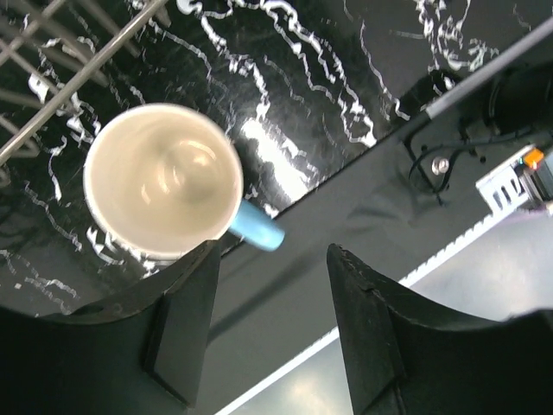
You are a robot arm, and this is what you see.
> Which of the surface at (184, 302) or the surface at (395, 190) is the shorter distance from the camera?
surface at (184, 302)
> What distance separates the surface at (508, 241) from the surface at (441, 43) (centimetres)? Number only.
19.4
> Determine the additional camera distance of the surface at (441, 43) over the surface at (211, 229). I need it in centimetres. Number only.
9.6
